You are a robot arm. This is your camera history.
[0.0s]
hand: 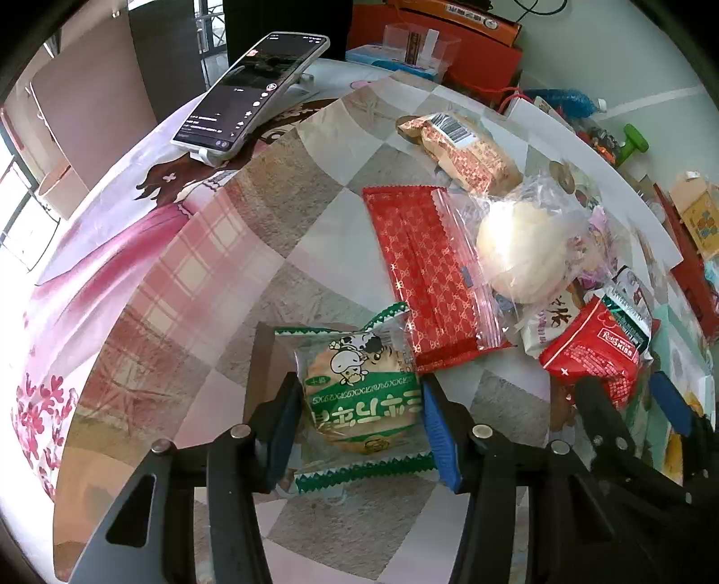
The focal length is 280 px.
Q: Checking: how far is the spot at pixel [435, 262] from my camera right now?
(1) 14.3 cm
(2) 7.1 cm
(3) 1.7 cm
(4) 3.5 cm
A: 1
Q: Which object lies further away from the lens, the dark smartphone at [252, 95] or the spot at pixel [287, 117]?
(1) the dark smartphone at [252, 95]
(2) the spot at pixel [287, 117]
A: 2
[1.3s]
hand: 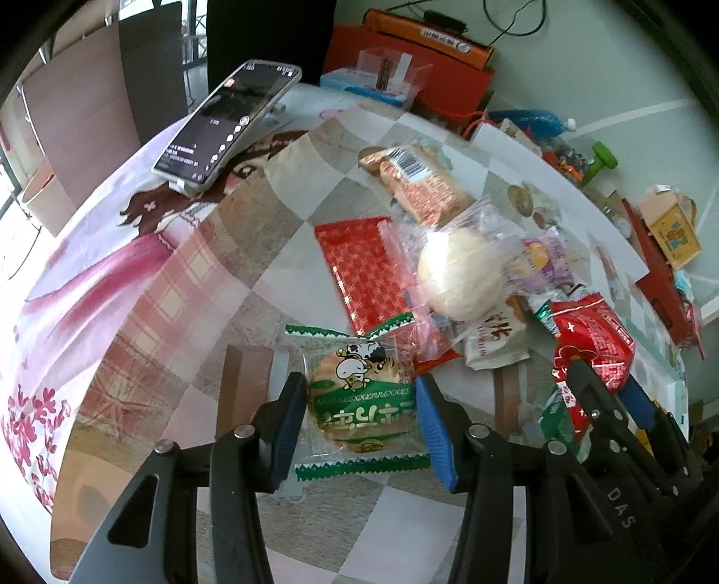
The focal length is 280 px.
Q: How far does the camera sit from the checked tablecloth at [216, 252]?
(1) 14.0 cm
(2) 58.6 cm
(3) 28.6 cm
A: 1
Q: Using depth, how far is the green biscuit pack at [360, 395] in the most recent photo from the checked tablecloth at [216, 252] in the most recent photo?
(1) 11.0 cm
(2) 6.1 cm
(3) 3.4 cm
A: 1
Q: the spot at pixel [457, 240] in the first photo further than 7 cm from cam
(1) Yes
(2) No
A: 1
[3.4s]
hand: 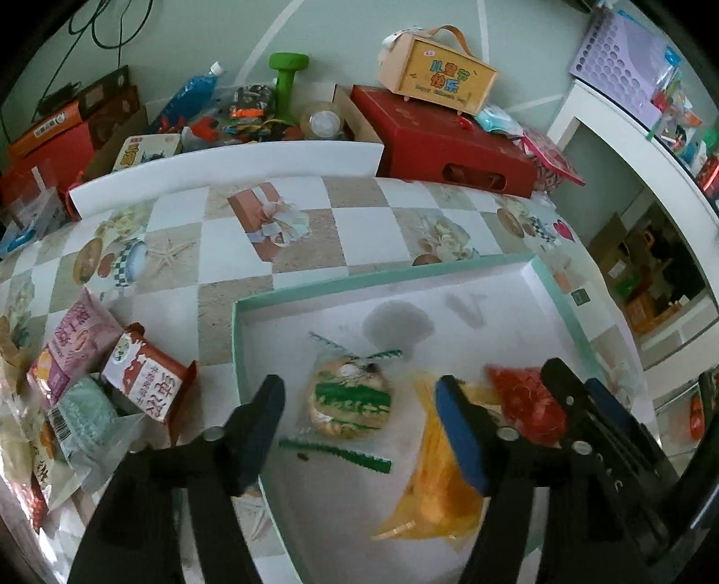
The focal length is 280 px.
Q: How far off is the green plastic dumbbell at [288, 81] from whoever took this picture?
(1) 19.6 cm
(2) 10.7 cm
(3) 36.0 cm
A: 3
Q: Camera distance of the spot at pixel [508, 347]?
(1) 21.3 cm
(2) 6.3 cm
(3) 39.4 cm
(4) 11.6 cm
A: 1
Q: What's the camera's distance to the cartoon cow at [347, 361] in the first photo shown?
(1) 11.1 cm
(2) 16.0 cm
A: 1
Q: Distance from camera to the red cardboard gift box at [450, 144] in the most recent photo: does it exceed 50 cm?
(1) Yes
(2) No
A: 2
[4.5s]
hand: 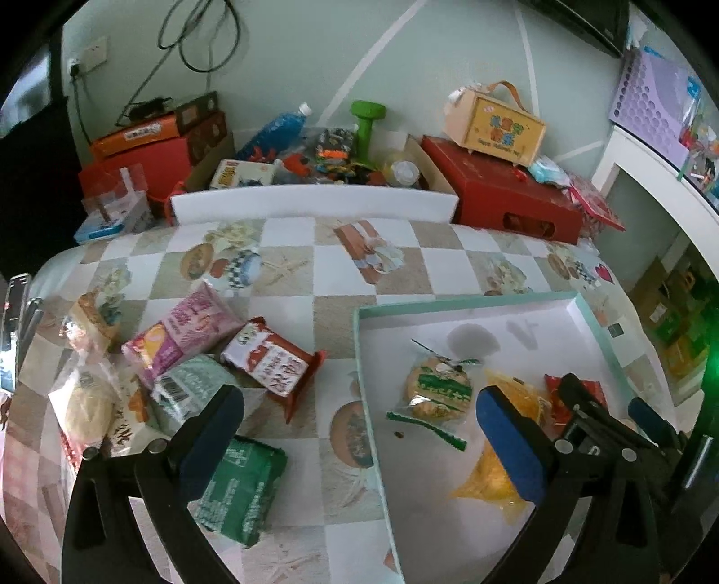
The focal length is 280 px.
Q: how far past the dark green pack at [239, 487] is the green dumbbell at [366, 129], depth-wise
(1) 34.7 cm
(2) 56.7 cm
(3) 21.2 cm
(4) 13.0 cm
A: 1
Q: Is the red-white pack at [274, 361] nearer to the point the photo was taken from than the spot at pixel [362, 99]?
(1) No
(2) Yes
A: 2
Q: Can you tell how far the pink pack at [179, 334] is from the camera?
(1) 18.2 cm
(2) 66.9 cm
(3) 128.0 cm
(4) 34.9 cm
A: 1
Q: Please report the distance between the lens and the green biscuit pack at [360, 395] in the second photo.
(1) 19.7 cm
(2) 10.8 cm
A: 2
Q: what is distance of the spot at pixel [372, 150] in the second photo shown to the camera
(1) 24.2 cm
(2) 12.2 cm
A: 1
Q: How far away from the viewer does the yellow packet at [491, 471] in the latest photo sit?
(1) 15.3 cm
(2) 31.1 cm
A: 1
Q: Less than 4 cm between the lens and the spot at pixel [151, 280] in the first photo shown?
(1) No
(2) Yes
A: 1
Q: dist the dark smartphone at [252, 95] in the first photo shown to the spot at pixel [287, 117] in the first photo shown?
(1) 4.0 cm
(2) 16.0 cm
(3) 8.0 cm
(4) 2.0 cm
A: 1
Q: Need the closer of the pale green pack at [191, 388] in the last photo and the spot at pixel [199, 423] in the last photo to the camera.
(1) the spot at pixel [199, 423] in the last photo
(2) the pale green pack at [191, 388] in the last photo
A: 1
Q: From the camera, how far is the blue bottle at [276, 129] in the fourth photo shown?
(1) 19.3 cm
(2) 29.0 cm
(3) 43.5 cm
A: 3
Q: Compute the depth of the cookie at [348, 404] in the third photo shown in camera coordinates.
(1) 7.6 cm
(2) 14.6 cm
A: 2
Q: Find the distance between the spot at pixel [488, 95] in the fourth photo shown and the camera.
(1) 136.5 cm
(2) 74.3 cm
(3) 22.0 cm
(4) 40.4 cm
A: 4
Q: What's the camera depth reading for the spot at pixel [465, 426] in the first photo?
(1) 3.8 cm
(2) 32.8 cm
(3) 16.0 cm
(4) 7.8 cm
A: 4
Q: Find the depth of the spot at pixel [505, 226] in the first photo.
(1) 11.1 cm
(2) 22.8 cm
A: 1
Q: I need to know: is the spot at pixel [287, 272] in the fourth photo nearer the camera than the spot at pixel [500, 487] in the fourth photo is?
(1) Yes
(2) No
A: 2
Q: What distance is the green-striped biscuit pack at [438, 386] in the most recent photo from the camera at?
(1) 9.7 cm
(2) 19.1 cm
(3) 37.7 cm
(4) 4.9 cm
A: 2
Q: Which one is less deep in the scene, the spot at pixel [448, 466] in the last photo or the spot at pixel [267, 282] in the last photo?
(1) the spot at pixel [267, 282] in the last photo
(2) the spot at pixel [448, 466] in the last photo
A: 2
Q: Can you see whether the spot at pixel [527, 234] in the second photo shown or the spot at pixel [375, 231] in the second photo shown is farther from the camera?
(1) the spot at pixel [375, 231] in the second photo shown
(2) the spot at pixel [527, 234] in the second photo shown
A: 2
